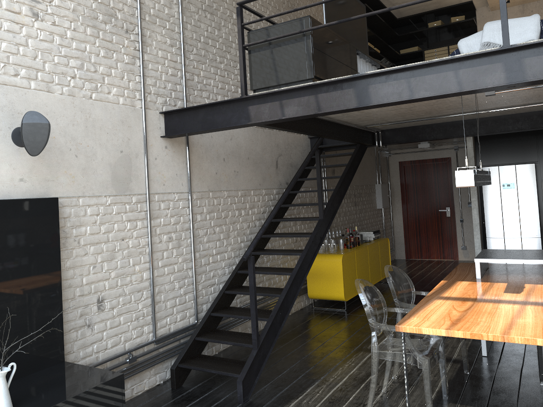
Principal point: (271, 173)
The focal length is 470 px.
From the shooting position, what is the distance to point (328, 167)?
6.39 meters

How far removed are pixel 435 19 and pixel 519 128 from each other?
5.31m

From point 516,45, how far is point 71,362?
12.4 feet

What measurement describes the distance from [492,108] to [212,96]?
317cm

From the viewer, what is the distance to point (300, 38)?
12.5 ft

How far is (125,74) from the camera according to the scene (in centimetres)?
416

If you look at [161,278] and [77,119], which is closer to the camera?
[77,119]

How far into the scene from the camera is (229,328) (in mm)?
5127

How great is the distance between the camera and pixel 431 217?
408 inches

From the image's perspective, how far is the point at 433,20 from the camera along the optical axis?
33.9ft

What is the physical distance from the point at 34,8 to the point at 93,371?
2.61 meters

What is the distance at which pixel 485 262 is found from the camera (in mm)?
4422

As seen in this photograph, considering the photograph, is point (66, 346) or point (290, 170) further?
point (290, 170)

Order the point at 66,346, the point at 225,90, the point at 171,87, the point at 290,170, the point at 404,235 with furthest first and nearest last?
the point at 404,235 → the point at 290,170 → the point at 225,90 → the point at 171,87 → the point at 66,346

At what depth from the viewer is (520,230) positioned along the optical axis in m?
6.82

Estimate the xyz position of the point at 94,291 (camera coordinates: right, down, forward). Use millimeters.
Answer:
(-1402, 935, 3709)

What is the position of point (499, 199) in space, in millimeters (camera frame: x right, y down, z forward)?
(3388, 394, 6964)

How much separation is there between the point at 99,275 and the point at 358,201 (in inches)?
237

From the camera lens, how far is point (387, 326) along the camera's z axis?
3330 millimetres

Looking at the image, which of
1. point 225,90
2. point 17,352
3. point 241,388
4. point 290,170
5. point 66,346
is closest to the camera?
point 17,352

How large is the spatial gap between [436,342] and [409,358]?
1.00ft

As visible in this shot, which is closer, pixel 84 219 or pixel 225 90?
pixel 84 219

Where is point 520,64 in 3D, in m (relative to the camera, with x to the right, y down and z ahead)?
(1.59, -0.69, 2.98)
